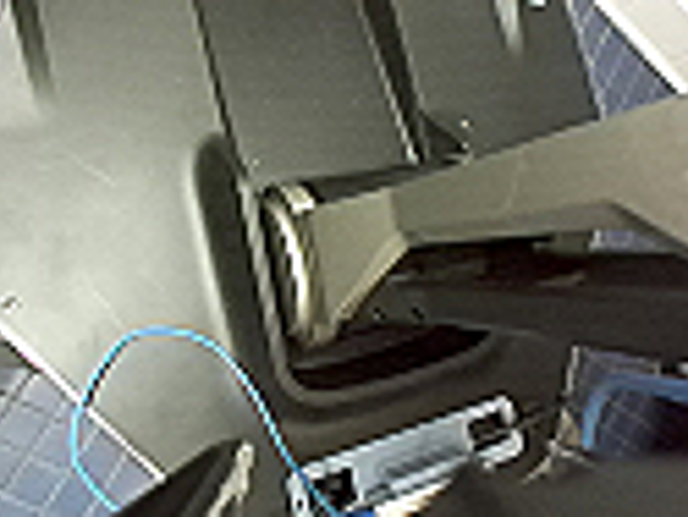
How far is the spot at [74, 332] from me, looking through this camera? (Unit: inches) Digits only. 13.2
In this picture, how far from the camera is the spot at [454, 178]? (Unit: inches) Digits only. 8.2
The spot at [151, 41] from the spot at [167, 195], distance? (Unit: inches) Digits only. 5.2
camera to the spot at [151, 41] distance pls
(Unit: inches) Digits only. 15.6
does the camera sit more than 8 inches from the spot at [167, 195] Yes.
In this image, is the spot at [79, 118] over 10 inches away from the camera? Yes.
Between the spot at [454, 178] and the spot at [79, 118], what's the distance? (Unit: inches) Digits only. 11.9
